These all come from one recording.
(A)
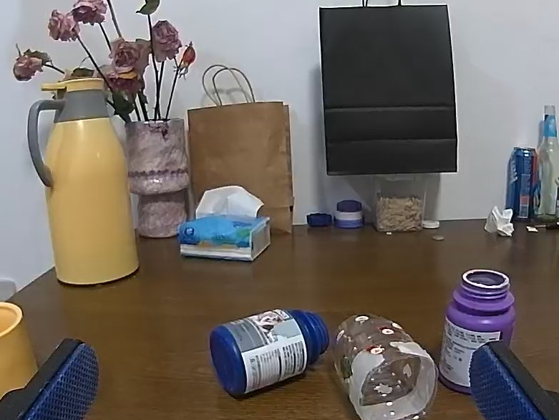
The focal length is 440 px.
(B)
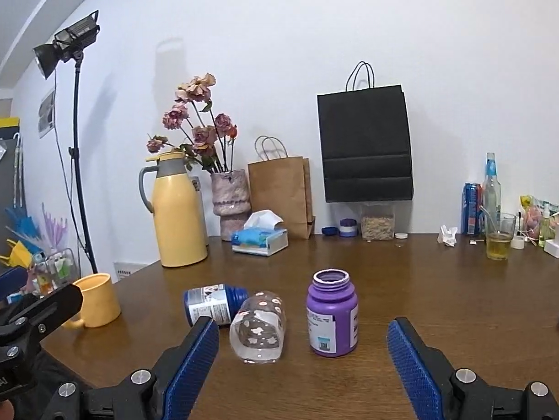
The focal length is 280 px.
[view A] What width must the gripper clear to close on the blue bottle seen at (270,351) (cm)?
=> roughly 6.5 centimeters
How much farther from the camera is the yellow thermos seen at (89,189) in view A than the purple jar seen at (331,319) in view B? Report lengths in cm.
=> 28.3 centimeters
